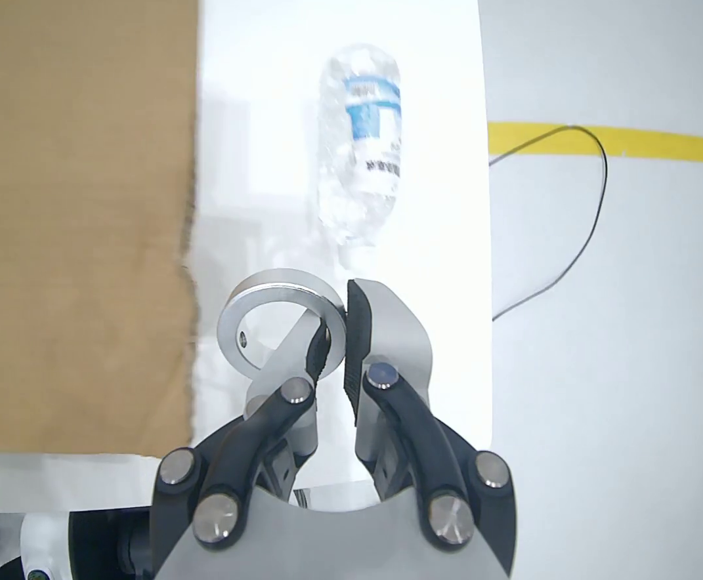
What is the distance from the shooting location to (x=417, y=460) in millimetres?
67

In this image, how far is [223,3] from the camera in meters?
0.290

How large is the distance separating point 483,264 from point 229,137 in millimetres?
288

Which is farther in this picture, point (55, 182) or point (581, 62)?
point (581, 62)

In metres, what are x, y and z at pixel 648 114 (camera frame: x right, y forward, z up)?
(1.069, 1.073, 0.630)

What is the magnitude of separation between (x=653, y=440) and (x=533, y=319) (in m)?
0.702

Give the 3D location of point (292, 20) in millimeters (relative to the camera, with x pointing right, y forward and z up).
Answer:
(-59, 301, 266)

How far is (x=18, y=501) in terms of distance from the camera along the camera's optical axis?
284 millimetres

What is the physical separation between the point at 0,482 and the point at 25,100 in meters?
0.358

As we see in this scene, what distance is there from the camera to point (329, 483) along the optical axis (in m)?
0.339

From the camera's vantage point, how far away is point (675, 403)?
1.111 meters

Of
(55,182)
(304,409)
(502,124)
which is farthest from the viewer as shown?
(502,124)

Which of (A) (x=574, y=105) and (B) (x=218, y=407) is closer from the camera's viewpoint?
(B) (x=218, y=407)

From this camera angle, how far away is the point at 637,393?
41.99 inches

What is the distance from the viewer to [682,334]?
3.616 ft

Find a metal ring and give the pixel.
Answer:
[228,334]

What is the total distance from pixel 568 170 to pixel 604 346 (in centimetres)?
58.1

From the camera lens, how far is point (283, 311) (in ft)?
1.039
